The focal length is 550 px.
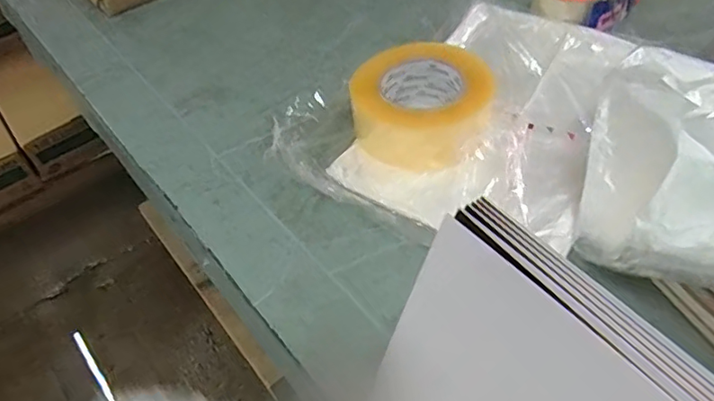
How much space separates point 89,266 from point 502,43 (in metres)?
1.386

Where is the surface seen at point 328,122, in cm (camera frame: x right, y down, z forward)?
(-3.0, -8.1, 57.3)

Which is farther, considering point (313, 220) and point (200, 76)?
point (200, 76)

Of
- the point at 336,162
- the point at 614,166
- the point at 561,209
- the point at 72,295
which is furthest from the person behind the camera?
the point at 72,295

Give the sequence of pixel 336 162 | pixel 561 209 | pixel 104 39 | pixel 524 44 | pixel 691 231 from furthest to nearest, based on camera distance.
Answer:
1. pixel 104 39
2. pixel 524 44
3. pixel 336 162
4. pixel 561 209
5. pixel 691 231

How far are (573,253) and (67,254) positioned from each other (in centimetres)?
153.8

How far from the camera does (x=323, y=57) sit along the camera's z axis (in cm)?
66.7

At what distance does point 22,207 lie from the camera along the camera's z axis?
1.756 metres

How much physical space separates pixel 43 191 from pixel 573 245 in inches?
71.91

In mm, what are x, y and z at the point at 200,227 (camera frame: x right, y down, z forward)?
(-142, 24, 496)

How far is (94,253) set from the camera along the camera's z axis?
1.589m

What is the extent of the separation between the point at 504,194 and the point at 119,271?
4.484 ft

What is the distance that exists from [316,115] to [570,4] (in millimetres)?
331

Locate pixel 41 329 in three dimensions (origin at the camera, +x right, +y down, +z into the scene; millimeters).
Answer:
(-845, 346, 1469)

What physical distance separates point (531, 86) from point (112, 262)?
1.354 metres

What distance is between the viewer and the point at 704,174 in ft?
1.182

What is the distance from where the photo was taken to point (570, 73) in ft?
1.941

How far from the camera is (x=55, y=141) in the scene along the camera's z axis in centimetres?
159.6

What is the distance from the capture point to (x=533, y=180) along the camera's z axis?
1.613 feet

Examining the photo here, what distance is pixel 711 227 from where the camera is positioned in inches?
13.77

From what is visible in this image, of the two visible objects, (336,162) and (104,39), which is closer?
(336,162)

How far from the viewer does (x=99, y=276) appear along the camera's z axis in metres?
1.559
